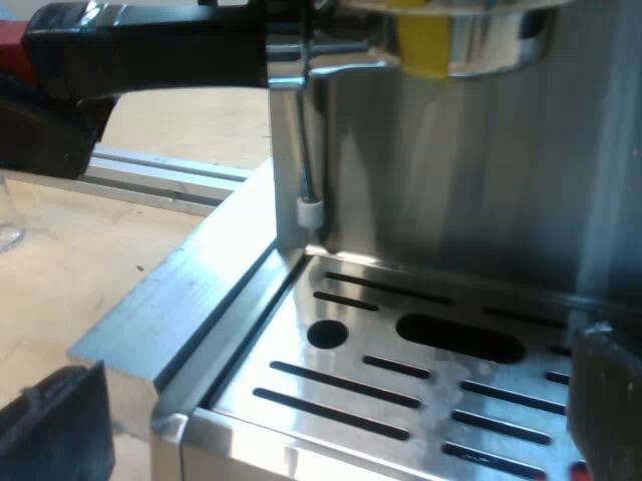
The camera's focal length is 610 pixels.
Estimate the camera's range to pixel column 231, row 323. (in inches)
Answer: 11.5
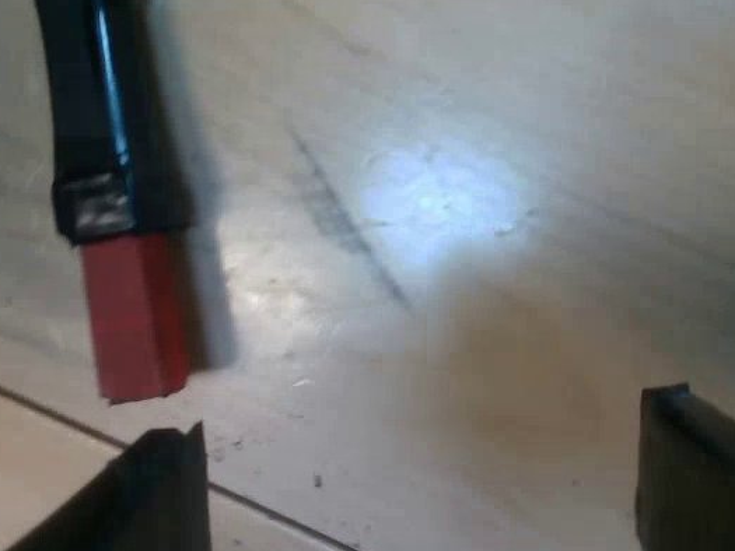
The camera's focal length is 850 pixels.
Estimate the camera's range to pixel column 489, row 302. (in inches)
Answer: 9.5
